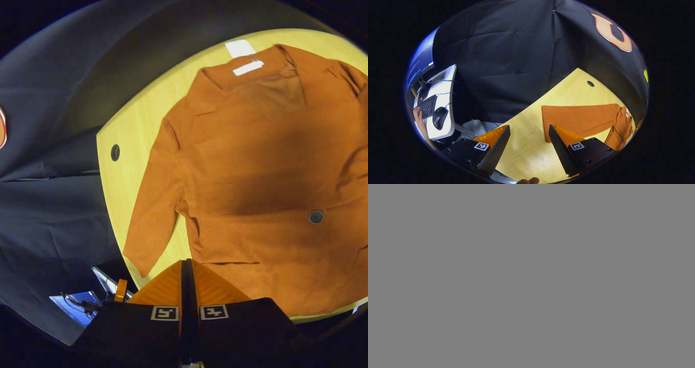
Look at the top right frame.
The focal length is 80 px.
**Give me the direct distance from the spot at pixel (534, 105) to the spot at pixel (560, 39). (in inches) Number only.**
20.9

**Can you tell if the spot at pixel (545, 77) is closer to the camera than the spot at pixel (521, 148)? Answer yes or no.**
No

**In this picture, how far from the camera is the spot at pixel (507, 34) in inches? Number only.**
13.3

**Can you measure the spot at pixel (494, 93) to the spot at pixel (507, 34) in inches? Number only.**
21.0

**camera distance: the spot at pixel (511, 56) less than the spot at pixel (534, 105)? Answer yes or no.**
No

